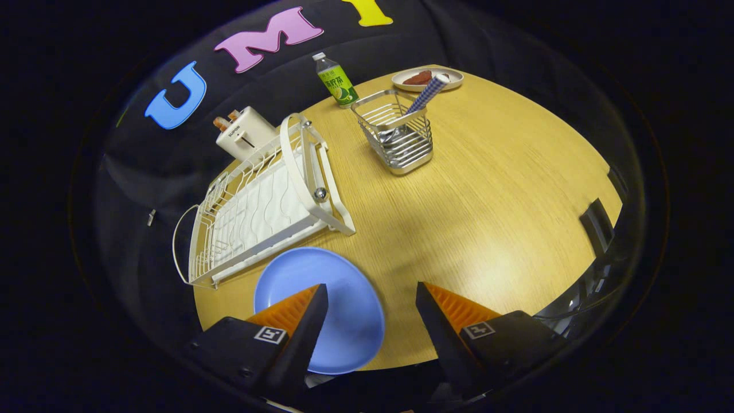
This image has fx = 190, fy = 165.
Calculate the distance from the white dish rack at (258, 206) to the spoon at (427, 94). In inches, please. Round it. 14
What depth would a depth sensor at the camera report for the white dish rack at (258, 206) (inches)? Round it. 13
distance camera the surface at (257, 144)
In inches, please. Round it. 14
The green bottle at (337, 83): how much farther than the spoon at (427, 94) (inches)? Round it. 7
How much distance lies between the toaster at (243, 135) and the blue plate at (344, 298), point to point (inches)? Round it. 17
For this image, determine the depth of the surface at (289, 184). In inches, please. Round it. 13
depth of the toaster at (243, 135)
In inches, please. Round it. 13
